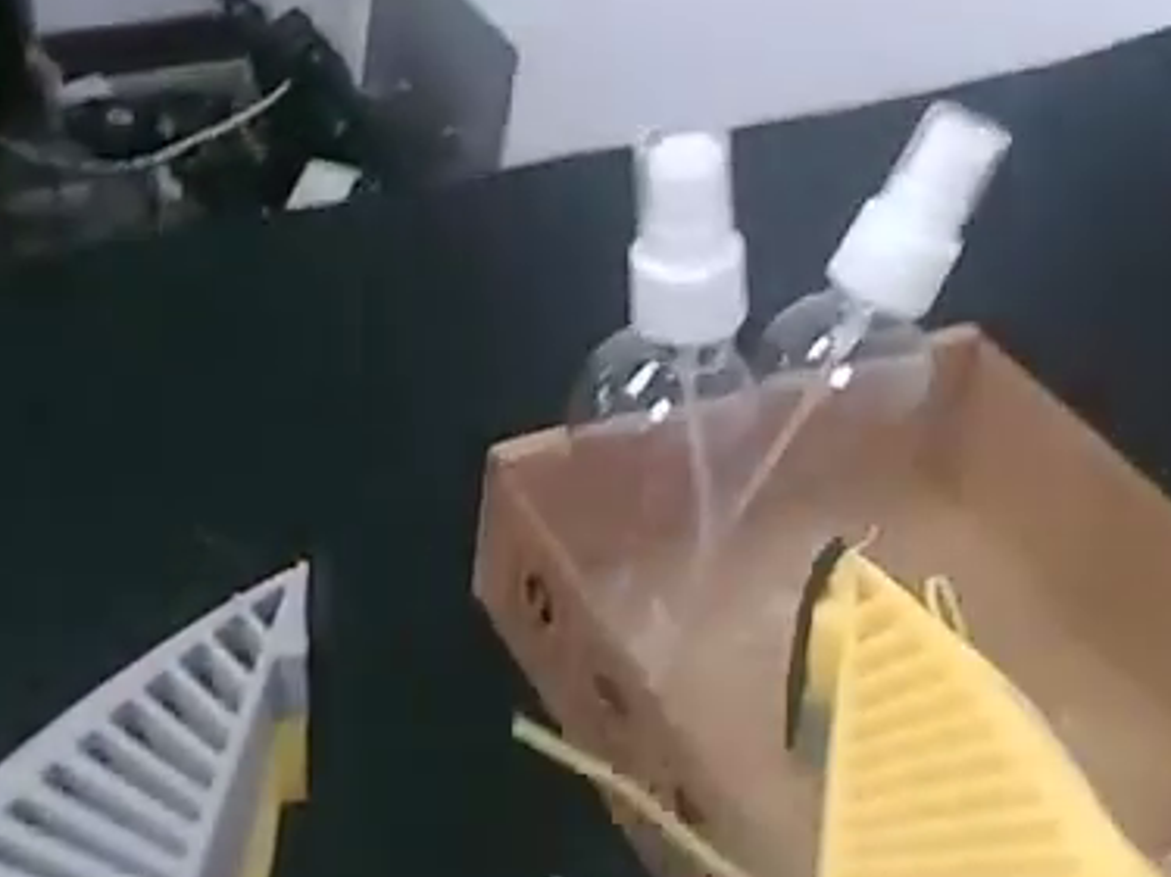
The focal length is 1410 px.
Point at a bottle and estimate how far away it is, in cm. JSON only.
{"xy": [660, 407], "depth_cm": 31.8}
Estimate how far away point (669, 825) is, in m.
0.304
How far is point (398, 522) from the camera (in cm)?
37.7
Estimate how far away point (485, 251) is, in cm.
46.5
